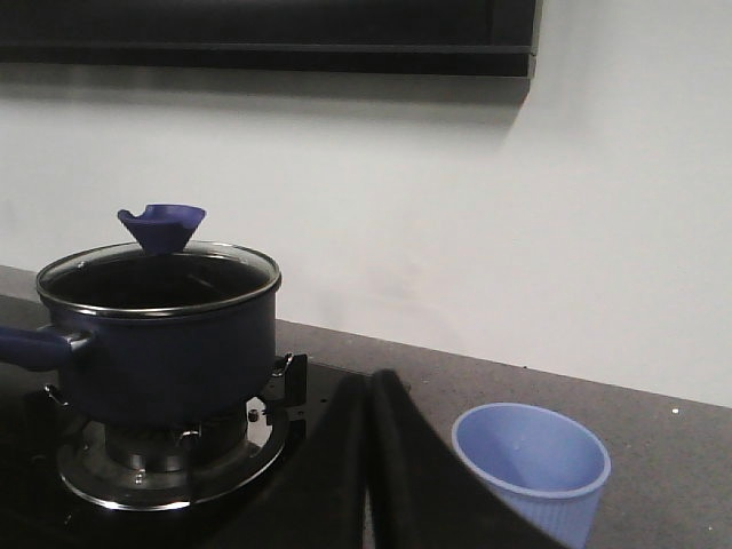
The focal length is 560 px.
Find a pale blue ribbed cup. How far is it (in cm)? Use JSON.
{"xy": [542, 462], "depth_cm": 33.9}
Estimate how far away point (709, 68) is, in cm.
49.3
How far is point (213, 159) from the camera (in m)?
0.706
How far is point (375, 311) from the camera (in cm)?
67.9
